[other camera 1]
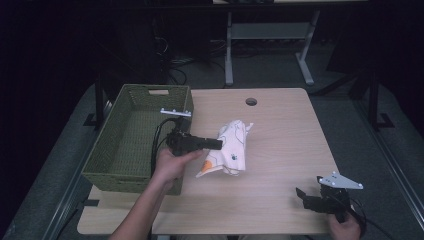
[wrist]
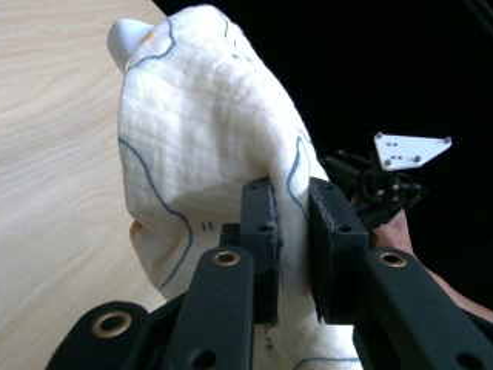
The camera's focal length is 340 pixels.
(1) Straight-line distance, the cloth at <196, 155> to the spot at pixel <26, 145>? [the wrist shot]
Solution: 21 cm.
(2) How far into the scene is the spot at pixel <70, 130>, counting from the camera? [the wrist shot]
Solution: 29 cm.
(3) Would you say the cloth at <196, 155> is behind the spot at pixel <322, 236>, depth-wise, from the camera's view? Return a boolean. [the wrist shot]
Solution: True
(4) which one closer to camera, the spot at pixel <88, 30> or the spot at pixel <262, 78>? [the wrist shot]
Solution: The spot at pixel <262, 78>.
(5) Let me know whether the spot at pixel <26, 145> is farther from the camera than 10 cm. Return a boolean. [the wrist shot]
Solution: True
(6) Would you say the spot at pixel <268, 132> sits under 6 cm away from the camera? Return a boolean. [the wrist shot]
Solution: False
